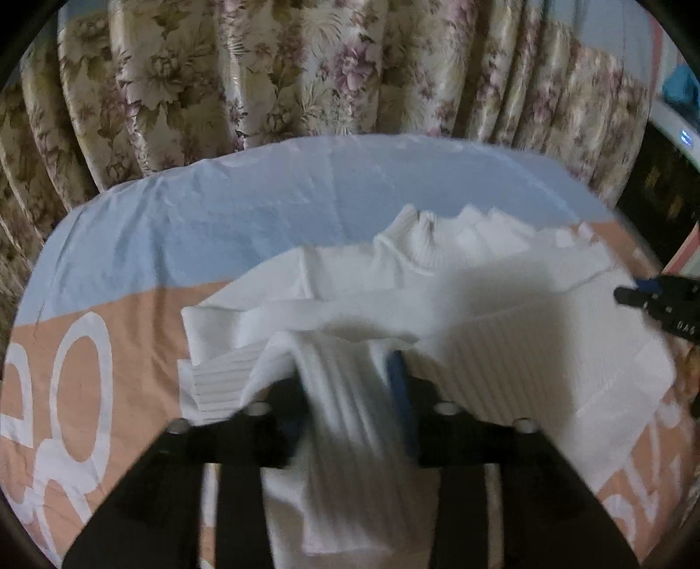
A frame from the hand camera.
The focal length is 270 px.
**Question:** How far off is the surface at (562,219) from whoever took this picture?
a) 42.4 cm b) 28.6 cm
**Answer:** b

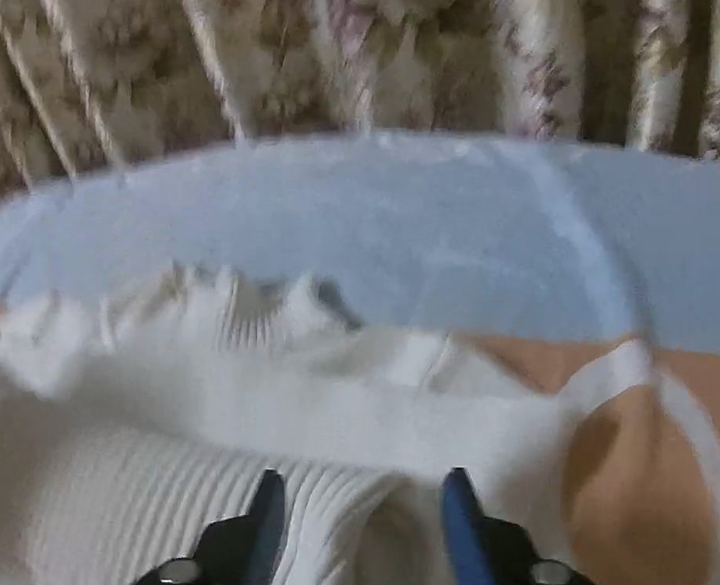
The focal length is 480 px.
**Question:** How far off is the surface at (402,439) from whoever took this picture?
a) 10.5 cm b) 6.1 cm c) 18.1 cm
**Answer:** c

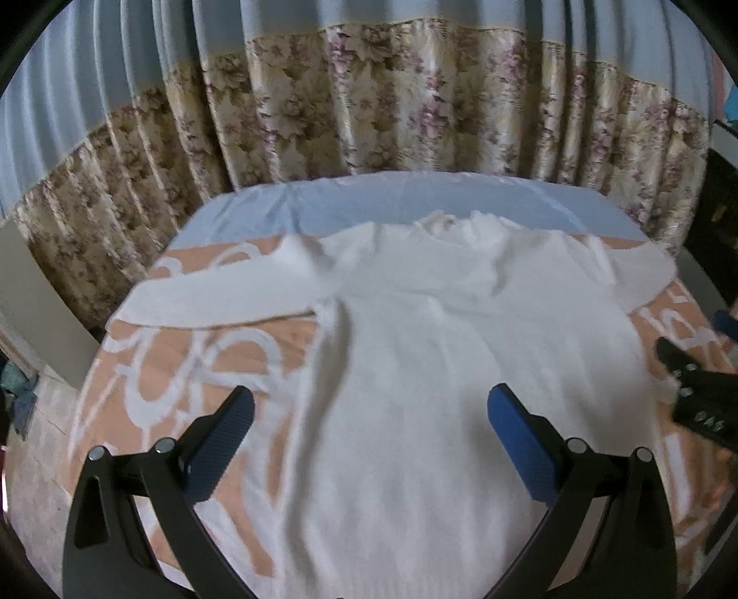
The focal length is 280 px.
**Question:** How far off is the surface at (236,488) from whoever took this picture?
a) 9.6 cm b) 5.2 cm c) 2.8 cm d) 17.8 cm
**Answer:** d

